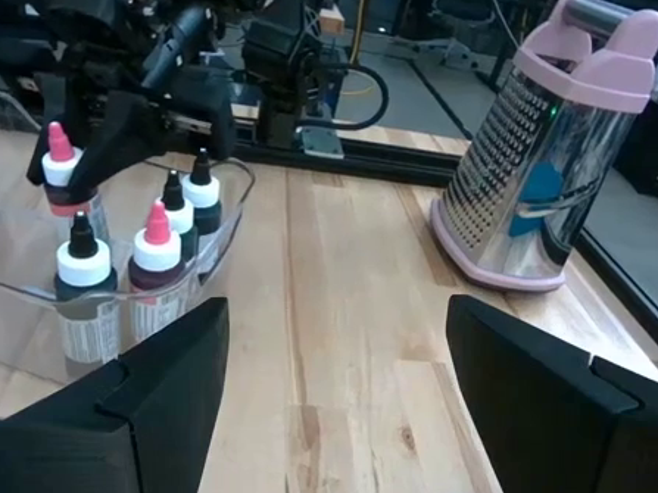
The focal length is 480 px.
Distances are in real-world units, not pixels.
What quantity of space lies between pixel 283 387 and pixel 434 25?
4.59 m

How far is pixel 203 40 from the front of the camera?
0.37 metres

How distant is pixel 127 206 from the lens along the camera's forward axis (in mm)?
463

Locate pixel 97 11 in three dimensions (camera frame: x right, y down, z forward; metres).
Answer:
(-0.142, -0.144, 0.281)

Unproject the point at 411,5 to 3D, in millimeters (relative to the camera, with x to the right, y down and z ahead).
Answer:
(729, -2147, 4239)

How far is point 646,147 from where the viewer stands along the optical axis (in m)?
3.12

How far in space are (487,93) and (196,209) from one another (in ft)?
13.72

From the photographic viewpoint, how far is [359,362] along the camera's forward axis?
14.45 inches

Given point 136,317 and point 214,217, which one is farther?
point 214,217

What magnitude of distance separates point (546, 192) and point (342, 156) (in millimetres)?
259

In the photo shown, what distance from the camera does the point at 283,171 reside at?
1.919ft

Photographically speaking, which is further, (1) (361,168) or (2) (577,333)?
(1) (361,168)

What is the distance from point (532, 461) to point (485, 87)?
453.3 centimetres

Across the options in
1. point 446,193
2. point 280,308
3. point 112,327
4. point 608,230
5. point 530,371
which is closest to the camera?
point 530,371

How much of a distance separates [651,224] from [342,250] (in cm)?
293.1

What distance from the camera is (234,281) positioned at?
409 millimetres

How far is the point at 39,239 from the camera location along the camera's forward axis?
39.6cm

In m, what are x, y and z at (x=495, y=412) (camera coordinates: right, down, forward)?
(0.030, 0.030, 0.087)

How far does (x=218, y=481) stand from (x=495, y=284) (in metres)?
0.31

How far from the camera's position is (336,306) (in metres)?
0.41

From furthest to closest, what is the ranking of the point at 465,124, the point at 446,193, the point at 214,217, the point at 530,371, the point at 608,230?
1. the point at 465,124
2. the point at 608,230
3. the point at 446,193
4. the point at 214,217
5. the point at 530,371

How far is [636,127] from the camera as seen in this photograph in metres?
3.22

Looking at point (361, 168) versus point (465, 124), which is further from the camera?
point (465, 124)
